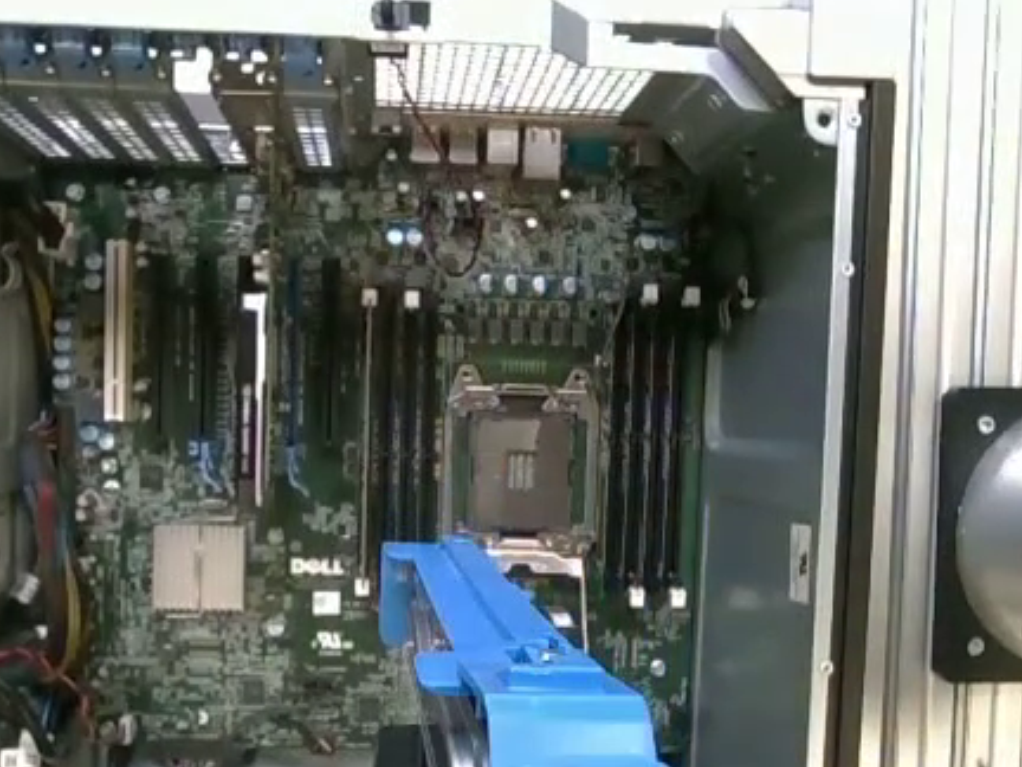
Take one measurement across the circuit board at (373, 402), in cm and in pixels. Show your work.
Physical size ≈ 28.5 cm
Opposite edges: (364, 742), (380, 167)
Apparent size = sqrt((380 - 364)^2 + (742 - 167)^2) = 575 px
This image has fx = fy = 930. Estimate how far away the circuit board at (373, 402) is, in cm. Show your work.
Distance = focal length * physical size / apparent size = 930 * 28.5 / 575 = 46.1 cm
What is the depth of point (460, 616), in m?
0.159
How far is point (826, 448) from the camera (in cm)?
32.1
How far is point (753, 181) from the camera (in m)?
0.401
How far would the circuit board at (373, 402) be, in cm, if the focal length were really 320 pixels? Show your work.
Distance = focal length * physical size / apparent size = 320 * 28.5 / 575 = 15.9 cm
